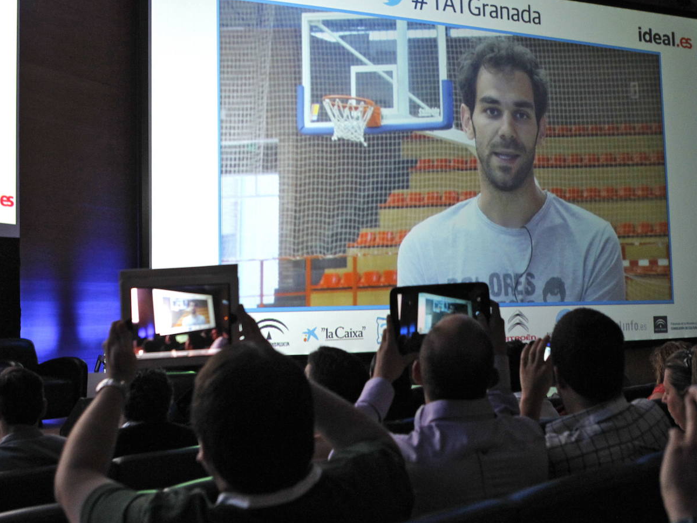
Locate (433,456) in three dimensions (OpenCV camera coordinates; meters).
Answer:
(0.16, 0.37, 1.38)

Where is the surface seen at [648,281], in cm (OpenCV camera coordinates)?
(256, 17, 615)

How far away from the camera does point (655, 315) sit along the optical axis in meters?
6.15

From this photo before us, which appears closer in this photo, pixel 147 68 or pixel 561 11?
pixel 147 68

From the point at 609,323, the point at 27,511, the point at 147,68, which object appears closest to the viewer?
the point at 27,511

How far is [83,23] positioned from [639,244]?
4.78m

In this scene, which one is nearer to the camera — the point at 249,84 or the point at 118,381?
the point at 118,381

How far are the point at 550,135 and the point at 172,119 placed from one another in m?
3.07

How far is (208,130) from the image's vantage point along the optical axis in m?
4.90

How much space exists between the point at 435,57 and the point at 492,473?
15.3 feet

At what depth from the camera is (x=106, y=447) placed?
995 millimetres

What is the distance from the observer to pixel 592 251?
5.99 metres

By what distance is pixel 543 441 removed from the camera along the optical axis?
58.0 inches

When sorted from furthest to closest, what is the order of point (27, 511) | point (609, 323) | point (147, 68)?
point (147, 68)
point (609, 323)
point (27, 511)

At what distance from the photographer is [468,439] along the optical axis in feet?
4.55

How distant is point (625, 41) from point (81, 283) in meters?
4.95

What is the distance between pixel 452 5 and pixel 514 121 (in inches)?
40.8

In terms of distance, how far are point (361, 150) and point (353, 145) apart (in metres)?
0.07

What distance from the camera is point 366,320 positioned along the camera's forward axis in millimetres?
5266

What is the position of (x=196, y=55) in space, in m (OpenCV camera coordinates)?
(-1.03, -1.40, 4.88)

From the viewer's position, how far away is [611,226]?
6.09 m

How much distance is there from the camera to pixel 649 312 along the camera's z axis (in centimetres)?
613

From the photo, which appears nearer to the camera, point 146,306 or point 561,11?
point 146,306
